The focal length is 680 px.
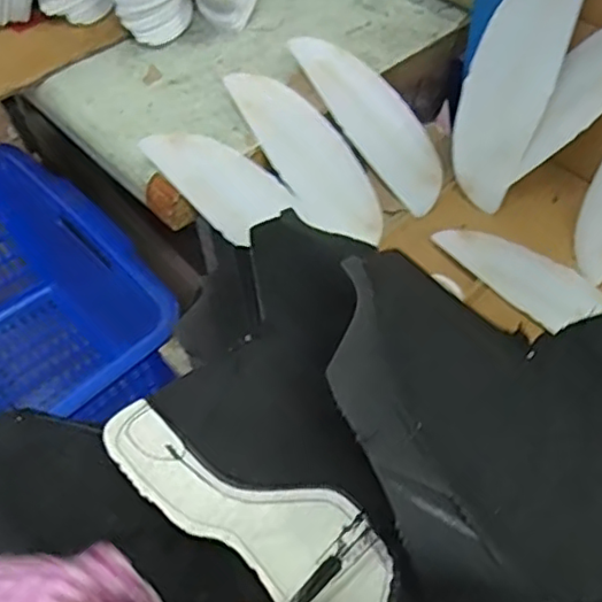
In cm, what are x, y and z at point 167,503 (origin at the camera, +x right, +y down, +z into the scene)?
(-6.5, 9.9, 34.0)

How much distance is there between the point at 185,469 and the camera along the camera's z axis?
35.2 cm

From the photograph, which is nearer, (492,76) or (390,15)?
(492,76)

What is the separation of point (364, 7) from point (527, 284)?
1.283 feet

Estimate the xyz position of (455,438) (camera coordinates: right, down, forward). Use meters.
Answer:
(0.073, 0.064, 0.318)

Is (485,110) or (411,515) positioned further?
(485,110)

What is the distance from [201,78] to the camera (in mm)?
690

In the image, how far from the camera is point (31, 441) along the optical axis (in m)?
0.396

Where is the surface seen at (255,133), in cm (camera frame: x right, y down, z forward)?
(-4.1, -15.4, 62.8)

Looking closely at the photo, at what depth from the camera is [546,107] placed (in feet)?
1.926

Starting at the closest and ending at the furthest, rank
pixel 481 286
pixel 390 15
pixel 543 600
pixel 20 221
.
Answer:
pixel 543 600, pixel 481 286, pixel 390 15, pixel 20 221

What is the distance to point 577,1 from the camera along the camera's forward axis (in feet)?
1.797

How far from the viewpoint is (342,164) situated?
2.064ft

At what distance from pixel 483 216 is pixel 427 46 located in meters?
0.213

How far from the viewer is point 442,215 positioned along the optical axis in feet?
2.056

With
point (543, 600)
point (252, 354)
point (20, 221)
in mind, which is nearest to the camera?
point (543, 600)

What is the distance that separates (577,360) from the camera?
0.338 m

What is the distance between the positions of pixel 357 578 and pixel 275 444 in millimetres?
78

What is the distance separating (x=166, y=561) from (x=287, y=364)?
120 mm

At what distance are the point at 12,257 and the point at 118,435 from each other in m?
0.699

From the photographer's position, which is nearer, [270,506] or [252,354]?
[270,506]

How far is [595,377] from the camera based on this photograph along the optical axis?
332 millimetres

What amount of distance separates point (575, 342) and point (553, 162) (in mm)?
300
